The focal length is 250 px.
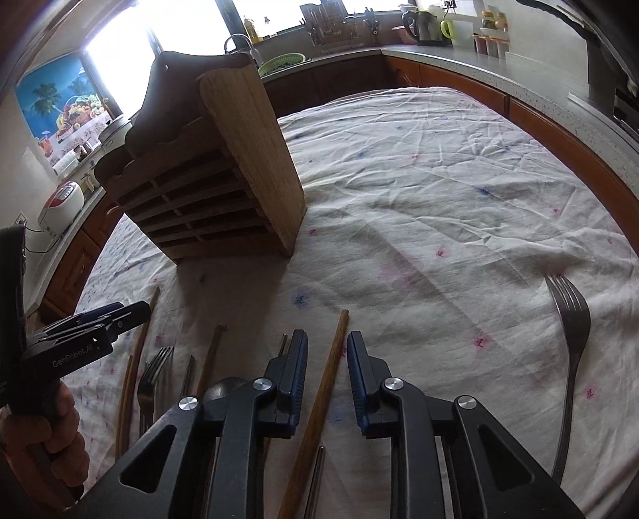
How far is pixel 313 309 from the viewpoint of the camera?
15.3 cm

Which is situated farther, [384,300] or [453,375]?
[384,300]

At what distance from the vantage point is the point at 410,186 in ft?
0.63

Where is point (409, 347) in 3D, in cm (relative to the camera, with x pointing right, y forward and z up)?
(4.5, 12.2, -3.9)

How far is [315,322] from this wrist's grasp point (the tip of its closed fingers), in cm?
2.0

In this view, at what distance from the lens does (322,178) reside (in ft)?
0.76

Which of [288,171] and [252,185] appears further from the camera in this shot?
[288,171]

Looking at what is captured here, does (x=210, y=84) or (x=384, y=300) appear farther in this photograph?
(x=384, y=300)

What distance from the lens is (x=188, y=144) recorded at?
10.9 cm

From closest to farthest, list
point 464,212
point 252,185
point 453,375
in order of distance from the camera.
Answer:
1. point 453,375
2. point 252,185
3. point 464,212

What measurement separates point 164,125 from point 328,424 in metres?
0.19

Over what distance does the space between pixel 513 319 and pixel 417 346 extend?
0.06 meters

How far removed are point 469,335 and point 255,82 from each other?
20.1cm

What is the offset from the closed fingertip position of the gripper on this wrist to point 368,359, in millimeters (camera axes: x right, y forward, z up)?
(17, -33, 1)

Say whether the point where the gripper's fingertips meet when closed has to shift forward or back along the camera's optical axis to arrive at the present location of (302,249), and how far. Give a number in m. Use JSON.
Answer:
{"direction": "forward", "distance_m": 0.056}

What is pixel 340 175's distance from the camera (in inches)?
8.96

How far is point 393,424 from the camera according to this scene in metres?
0.07

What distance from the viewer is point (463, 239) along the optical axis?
14.8 cm

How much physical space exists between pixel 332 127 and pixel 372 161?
0.13m

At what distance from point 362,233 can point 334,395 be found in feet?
0.37

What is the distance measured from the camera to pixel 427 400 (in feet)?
0.24

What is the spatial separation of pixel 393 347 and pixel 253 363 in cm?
8.4

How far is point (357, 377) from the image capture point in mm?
88

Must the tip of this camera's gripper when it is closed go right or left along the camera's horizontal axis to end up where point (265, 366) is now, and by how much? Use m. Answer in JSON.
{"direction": "left", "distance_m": 0.037}

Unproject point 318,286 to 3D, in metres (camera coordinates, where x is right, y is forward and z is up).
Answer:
(-0.004, 0.161, -0.008)

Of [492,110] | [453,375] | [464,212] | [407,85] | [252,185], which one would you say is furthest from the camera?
[407,85]

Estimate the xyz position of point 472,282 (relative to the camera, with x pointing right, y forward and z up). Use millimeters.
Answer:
(89, 130, -5)
